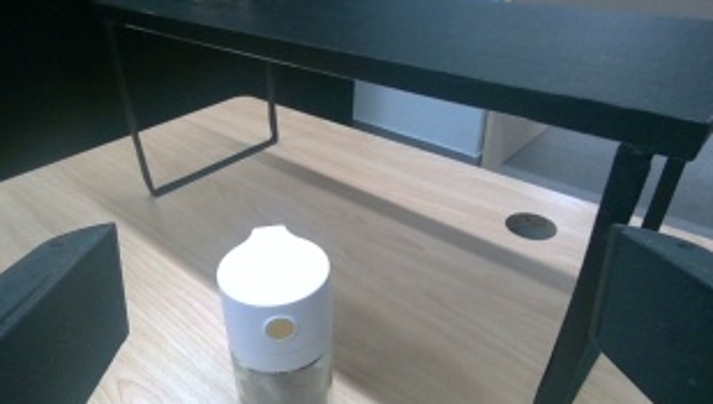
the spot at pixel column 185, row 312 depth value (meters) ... 0.494
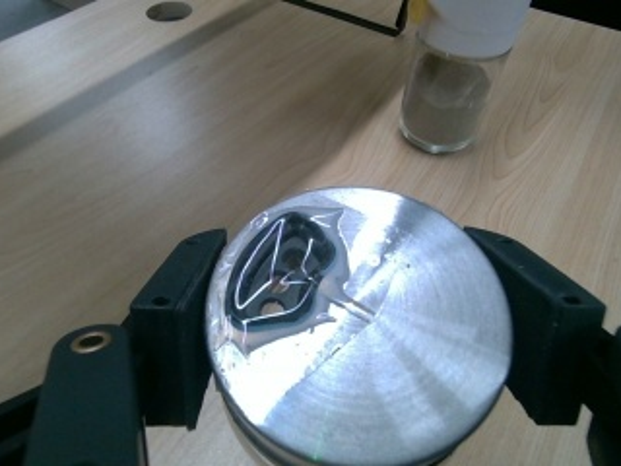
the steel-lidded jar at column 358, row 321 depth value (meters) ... 0.078
